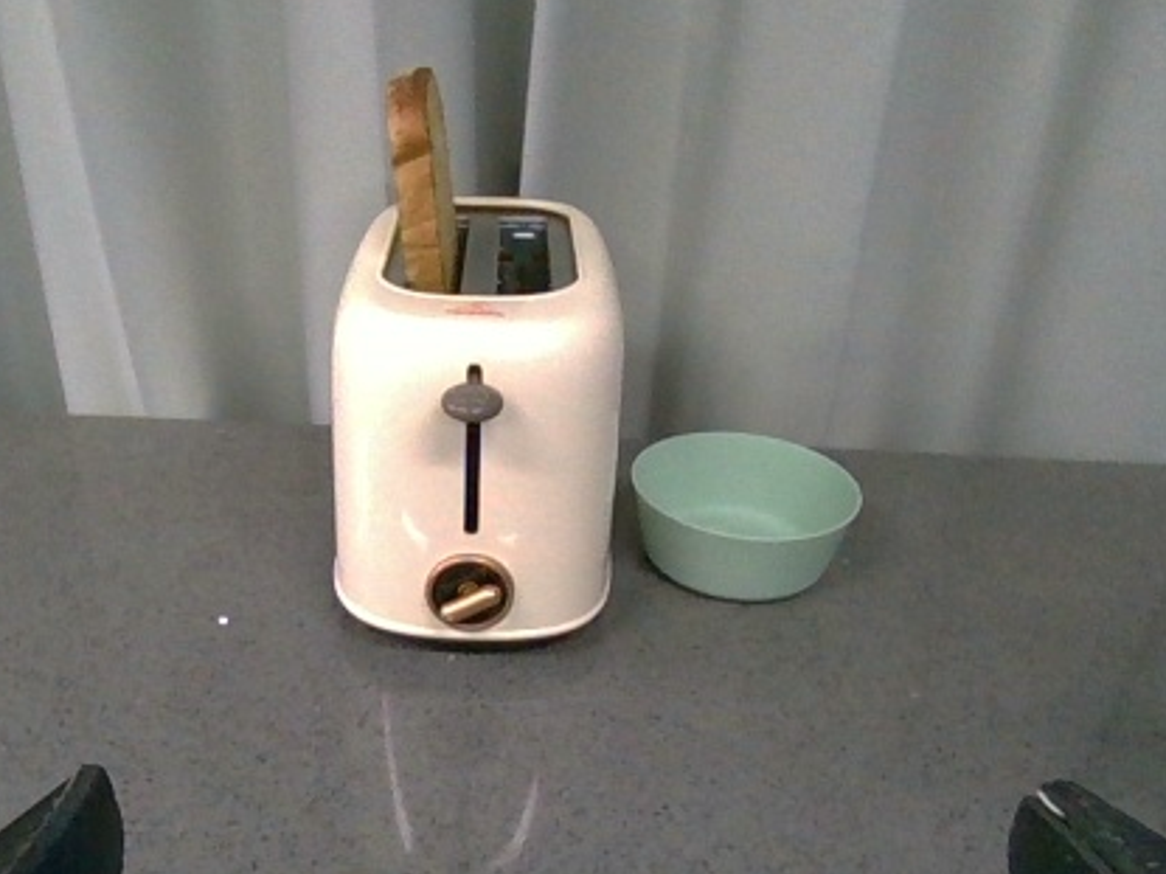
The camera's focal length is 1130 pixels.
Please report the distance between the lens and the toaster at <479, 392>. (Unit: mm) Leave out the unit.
444
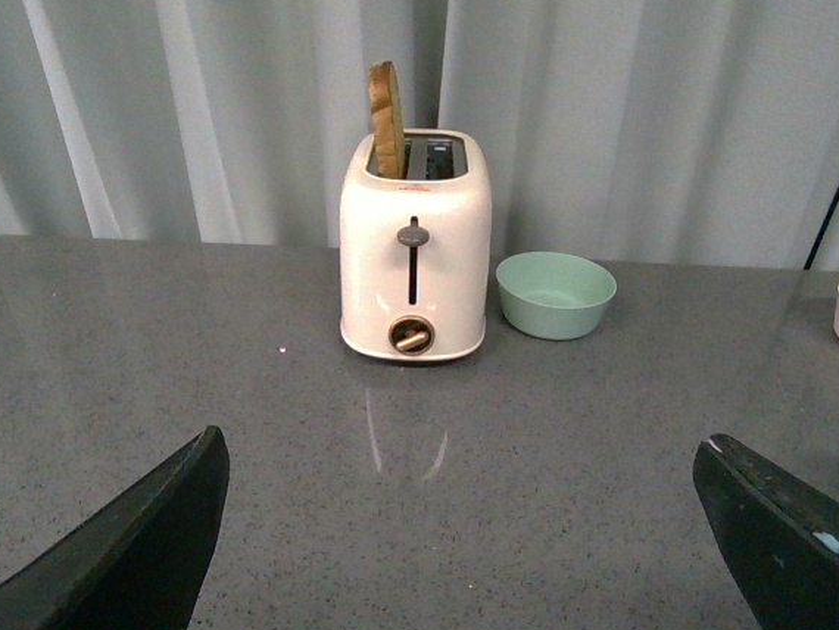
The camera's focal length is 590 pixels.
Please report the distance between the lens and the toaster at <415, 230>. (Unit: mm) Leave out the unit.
447
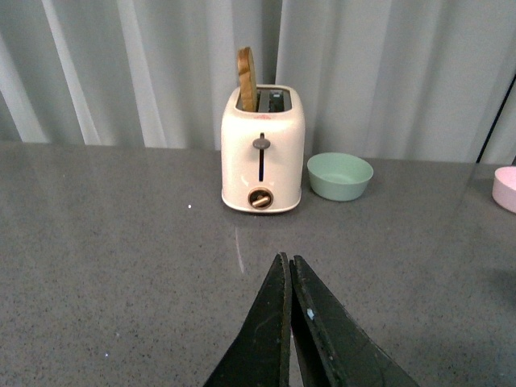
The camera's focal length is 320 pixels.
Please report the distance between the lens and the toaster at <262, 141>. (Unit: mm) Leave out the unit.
439
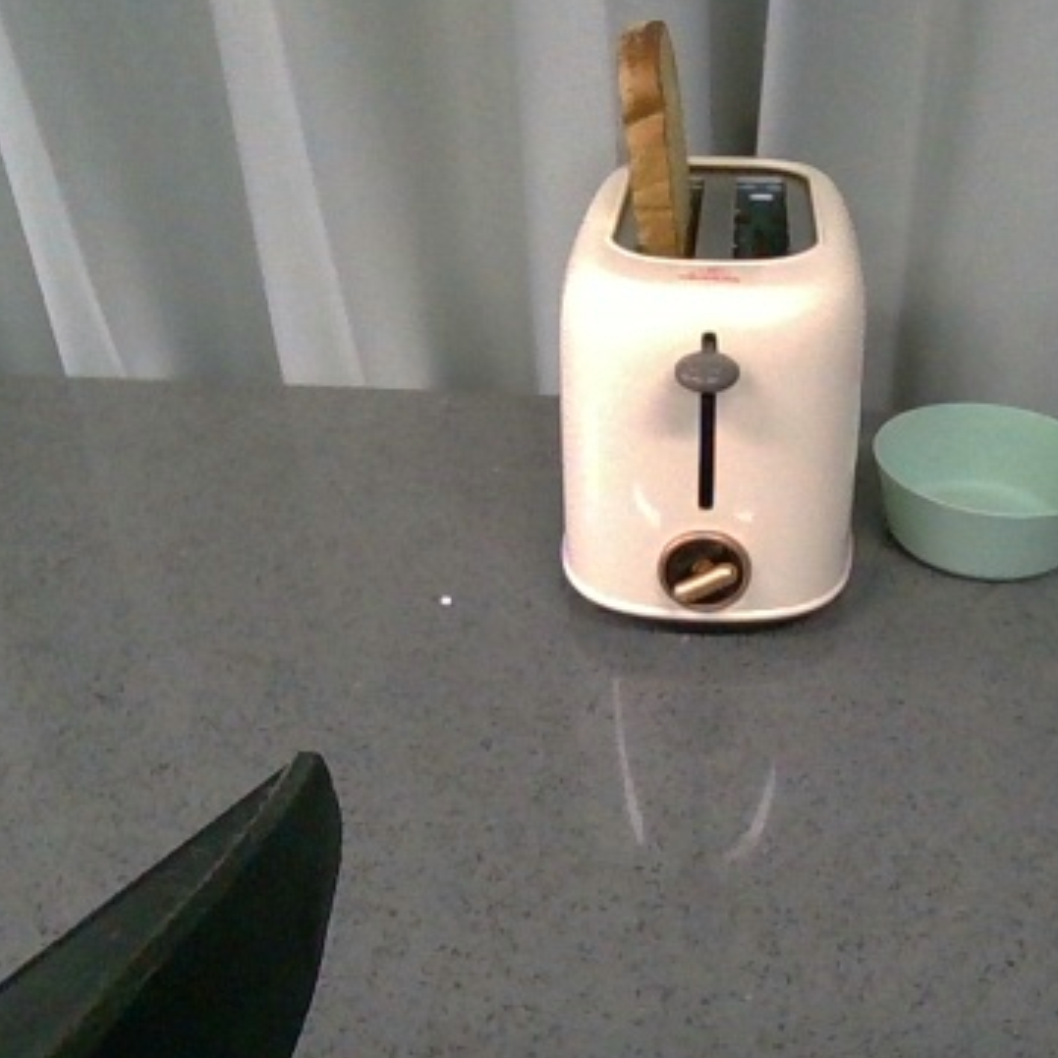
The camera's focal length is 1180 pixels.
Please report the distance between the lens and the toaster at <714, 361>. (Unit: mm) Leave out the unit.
446
